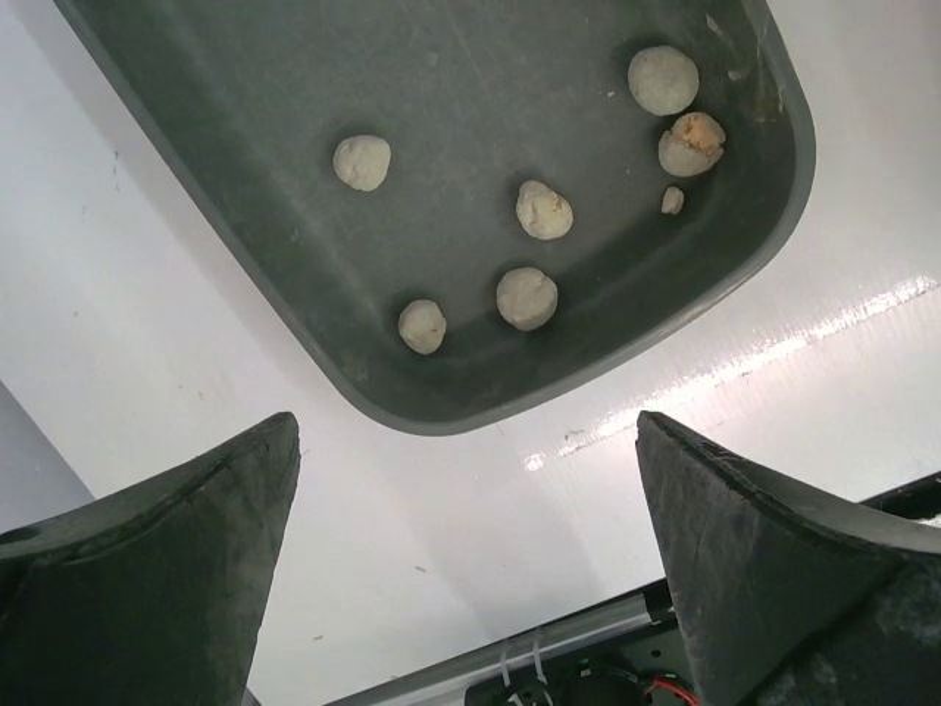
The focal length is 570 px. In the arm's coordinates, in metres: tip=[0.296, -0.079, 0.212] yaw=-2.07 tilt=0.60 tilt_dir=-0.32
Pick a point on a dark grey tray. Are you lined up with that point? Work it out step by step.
Dark grey tray: pixel (485, 91)
Where the gripper would land if lowered vertically: (510, 296)
Offset right in the image: about -0.015 m
Offset up in the image: about 0.108 m
Image right, in the arm's axes = (cos(yaw), sin(yaw)) = (cos(-2.07), sin(-2.07)) = (-0.479, -0.878)
Image up, in the arm's axes = (-sin(yaw), cos(yaw)) = (0.878, -0.479)
Move = offset right * image right + offset up * image up = -0.015 * (-0.479, -0.878) + 0.108 * (0.878, -0.479) = (0.102, -0.039) m
Goal = tip + move = (0.296, -0.079) + (0.102, -0.039) = (0.398, -0.118) m
Length of the move = sqrt(0.102^2 + (-0.039)^2) = 0.109 m
Lined up (within 0.02 m)? 0.109 >= 0.02, so no
